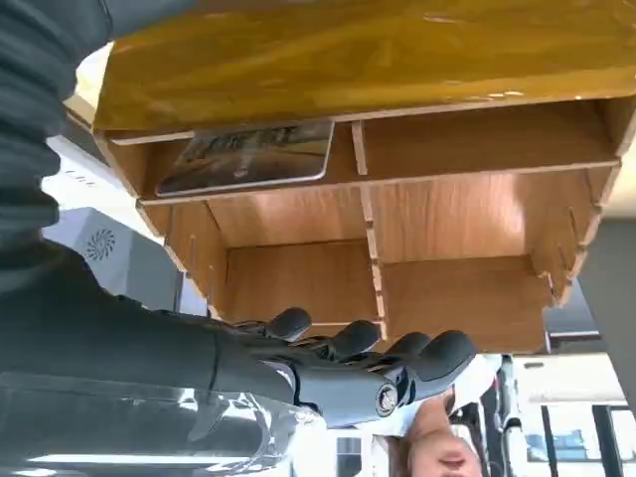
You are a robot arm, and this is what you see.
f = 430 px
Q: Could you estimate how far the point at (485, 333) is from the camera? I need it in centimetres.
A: 25.3
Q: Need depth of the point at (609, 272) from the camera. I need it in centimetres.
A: 37.7
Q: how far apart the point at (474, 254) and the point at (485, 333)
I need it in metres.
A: 0.050
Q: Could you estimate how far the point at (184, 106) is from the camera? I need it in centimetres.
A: 16.5
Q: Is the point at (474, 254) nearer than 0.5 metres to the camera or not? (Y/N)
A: Y
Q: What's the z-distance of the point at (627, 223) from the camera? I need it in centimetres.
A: 41.1
